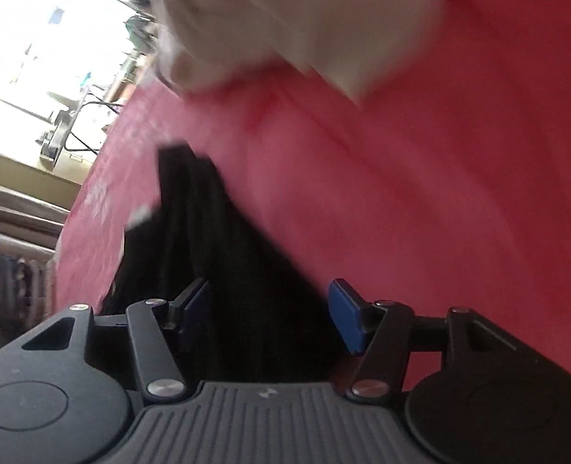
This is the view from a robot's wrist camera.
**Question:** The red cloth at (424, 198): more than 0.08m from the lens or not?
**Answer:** yes

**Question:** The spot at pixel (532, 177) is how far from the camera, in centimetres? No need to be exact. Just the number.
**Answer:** 12

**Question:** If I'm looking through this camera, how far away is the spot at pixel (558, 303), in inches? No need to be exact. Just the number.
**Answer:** 4

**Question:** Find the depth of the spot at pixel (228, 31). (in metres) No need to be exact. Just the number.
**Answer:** 0.22

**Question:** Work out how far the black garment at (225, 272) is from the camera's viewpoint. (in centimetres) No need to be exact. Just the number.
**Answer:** 23

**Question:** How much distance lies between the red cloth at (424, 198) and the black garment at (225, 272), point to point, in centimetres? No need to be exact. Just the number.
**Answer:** 14

